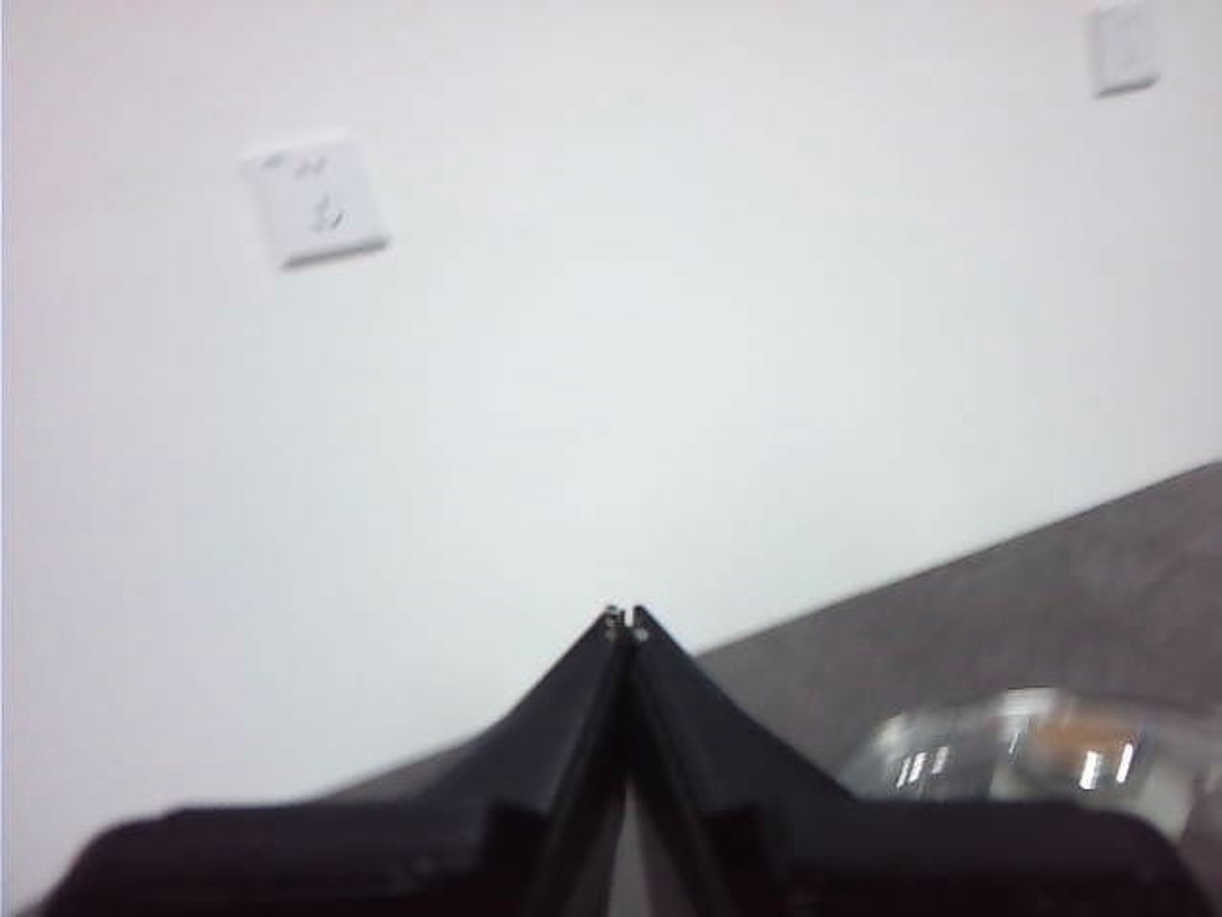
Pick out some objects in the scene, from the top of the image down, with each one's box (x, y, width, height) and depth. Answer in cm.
1. white wall switch: [1088, 0, 71, 96]; 93.2 cm
2. white wall switch: [248, 141, 142, 125]; 71.3 cm
3. clear glass bowl: [840, 688, 382, 218]; 41.2 cm

